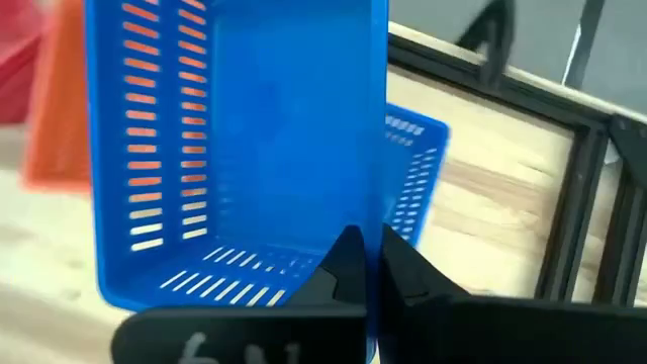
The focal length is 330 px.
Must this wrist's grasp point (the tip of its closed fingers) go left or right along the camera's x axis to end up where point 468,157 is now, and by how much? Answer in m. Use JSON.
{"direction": "right", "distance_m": 0.142}

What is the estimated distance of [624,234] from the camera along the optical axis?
12.65 inches

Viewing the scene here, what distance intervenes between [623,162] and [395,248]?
388 millimetres

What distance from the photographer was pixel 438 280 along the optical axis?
0.066m

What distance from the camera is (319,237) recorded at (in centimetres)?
16.8

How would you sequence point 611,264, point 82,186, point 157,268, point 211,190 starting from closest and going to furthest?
1. point 157,268
2. point 211,190
3. point 82,186
4. point 611,264

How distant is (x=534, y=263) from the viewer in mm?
326

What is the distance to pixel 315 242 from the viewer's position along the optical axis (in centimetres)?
16.9

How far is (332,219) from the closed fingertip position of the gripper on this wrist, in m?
0.057

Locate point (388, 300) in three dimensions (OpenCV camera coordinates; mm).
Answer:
(14, 26, 72)

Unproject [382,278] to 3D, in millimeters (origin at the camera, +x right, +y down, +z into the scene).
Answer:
(14, 22, 76)

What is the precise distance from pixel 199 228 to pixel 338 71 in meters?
0.109

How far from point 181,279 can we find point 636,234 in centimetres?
41.7

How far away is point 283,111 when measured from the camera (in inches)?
6.57

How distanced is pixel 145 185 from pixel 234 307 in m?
0.136

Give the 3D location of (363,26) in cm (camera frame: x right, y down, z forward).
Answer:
(1.9, -7.5, 15.4)

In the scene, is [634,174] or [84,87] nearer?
[84,87]

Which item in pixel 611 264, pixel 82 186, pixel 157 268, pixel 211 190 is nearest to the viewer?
pixel 157 268

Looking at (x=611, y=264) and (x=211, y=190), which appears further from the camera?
(x=611, y=264)

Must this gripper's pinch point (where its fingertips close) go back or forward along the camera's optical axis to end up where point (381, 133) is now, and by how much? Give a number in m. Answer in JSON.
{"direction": "back", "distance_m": 0.021}

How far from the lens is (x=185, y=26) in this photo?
0.541 ft

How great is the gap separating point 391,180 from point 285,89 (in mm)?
177

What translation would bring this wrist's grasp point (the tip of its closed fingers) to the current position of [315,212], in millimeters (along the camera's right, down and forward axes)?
(-15, -3, 58)

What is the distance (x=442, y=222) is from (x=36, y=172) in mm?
352

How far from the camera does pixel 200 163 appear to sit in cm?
17.4

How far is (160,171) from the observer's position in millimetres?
155
